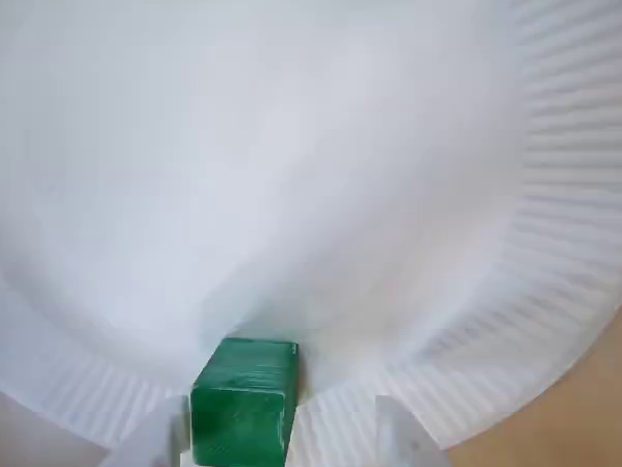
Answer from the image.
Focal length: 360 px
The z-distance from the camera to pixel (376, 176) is 0.09 m.
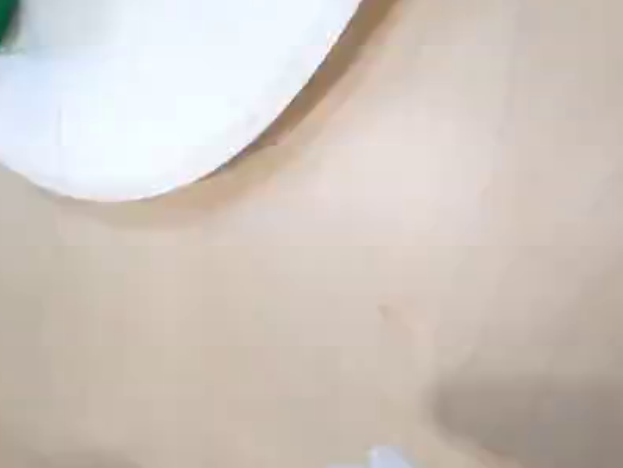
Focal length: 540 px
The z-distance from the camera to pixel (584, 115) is 0.08 m.
